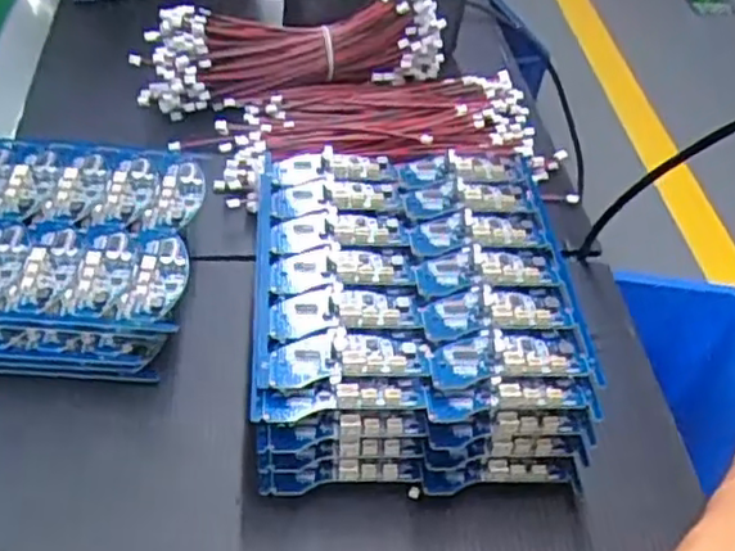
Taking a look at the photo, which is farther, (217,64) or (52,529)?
(217,64)

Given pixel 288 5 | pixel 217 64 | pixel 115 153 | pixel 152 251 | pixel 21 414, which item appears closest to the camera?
pixel 21 414

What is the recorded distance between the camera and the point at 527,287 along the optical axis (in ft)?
1.200

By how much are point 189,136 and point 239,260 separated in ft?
0.398

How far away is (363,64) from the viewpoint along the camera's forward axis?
581 millimetres

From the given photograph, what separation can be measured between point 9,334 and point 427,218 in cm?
20.7

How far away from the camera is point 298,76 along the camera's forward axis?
565mm

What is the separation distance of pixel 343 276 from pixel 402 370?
56 millimetres

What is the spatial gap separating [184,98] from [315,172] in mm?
165

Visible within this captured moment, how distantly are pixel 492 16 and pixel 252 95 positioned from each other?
0.853ft

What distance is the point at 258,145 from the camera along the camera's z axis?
50.9 centimetres

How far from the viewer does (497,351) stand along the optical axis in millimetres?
334

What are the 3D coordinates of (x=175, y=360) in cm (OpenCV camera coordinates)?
(-9.7, 4.3, 40.0)

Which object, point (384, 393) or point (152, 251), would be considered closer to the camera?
point (384, 393)

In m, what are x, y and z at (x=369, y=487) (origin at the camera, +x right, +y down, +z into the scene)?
(0.001, 0.093, 0.349)

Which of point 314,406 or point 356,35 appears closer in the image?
point 314,406

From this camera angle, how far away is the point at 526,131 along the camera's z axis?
568 millimetres

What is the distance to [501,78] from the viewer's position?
0.612 metres

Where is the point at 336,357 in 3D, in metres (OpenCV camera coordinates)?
(-0.013, 0.033, 0.321)

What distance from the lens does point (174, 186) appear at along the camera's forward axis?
0.436m

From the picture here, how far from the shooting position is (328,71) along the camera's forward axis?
0.572 meters

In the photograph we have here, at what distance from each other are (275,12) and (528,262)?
0.341m

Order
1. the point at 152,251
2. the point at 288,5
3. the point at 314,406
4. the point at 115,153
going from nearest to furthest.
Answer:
the point at 314,406, the point at 152,251, the point at 115,153, the point at 288,5
